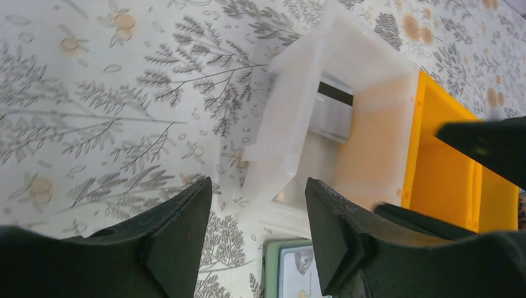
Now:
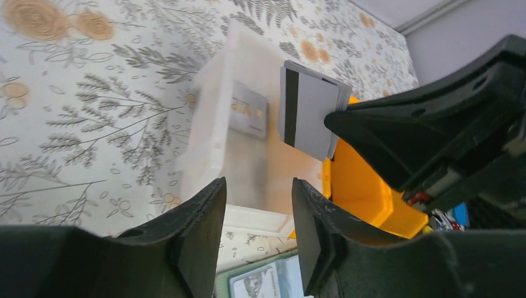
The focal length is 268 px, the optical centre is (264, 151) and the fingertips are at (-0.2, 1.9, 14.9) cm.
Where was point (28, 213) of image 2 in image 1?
[120, 138]
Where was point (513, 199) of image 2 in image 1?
out of view
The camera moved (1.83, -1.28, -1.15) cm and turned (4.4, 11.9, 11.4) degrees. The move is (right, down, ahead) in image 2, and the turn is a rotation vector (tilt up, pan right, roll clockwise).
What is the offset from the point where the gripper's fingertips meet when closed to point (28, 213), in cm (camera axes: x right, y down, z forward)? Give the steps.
Same point in image 1: (120, 138)
Lens distortion: small
With the camera's turn undone = (120, 138) rotated by (-4.4, -11.9, -11.4) degrees = (40, 197)
Shift in y = 197 - 213 = -16 px
Pixels from centre = 197 - 151 = 46 px
Depth = (focal length × move down - pixels from centre × move ahead) / shift = (268 × (-1.28) - 46 × (-1.15)) / (-16) = (-343.04 - (-52.9)) / (-16) = -290.14 / (-16) = 18.1 cm
Right of the camera ≈ -16.2 cm
Down from the camera ≈ 4.2 cm
Offset = (right, down, depth) - fingertips = (-16.2, 4.2, 18.1) - (-0.2, 1.9, 14.9) = (-16.0, 2.3, 3.2) cm
Between the fingers? no
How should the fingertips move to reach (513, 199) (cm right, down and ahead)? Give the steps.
Same point in image 1: out of view, so can't triangulate
Depth by eye ≈ 14.1 cm
Right of the camera ≈ 13.3 cm
Down from the camera ≈ 2.5 cm
Offset = (right, down, depth) - fingertips = (13.3, 2.5, 14.1) - (-0.2, 1.9, 14.9) = (13.5, 0.6, -0.8) cm
Between the fingers? no
